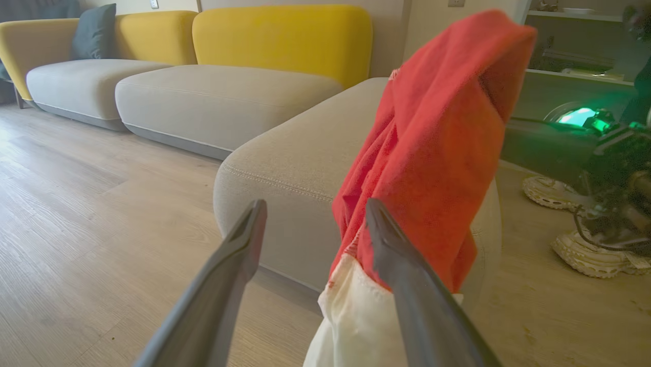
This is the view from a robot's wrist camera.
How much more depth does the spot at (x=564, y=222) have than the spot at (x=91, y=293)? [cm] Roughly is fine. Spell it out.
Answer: Twenty-eight centimetres.
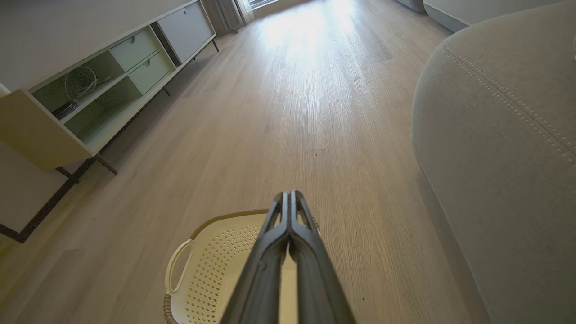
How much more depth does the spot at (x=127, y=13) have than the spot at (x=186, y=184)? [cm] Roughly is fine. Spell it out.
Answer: Seventy-nine centimetres.
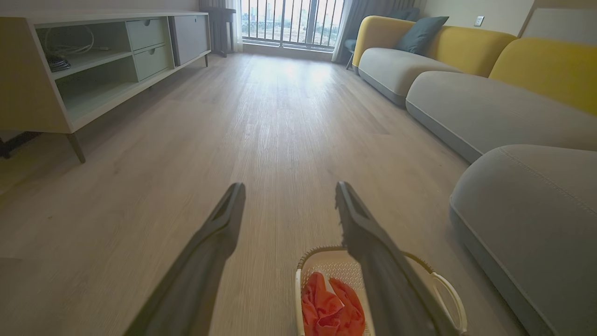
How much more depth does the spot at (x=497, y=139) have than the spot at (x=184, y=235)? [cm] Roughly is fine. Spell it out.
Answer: Thirty-two centimetres.
